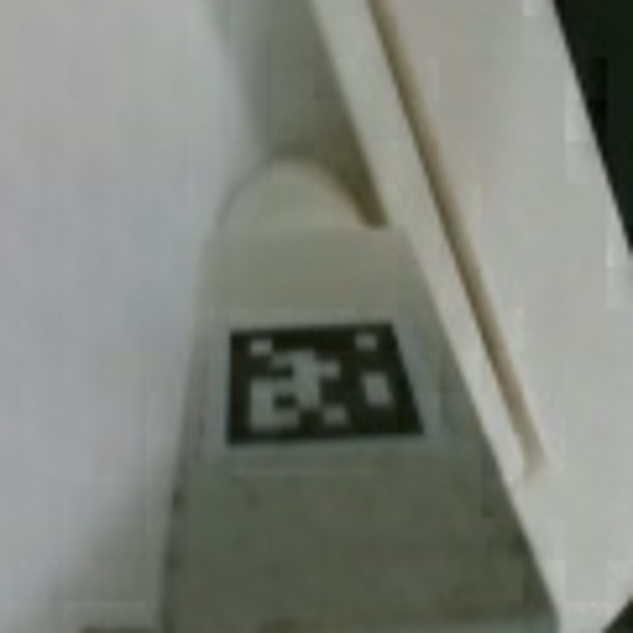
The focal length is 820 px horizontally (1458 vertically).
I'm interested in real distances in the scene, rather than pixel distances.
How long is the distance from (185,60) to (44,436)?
0.046 m

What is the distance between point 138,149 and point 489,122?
6.0 centimetres

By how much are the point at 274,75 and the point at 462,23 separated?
0.037 metres

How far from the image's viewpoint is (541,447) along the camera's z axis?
0.130m

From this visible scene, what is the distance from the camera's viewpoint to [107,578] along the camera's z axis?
0.153 m

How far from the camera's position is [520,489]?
0.131 metres

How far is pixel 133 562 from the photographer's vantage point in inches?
6.03

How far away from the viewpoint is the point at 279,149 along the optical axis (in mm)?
145

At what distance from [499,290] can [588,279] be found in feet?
0.045

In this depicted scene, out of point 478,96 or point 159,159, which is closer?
point 478,96

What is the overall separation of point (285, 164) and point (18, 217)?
4.7cm

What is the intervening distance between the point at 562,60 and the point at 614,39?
37 mm

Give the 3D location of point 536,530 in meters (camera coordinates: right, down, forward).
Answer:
(0.034, 0.019, 0.132)

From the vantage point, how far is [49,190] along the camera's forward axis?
14.2cm

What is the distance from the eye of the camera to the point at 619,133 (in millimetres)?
155

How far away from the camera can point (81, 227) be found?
144mm

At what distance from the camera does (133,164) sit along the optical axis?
14.3 centimetres

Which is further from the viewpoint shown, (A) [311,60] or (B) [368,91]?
(A) [311,60]

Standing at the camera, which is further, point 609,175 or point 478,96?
point 609,175

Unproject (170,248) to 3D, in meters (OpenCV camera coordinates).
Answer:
(-0.026, -0.007, 0.146)

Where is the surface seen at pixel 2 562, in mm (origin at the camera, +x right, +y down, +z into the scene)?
(-58, 25, 151)
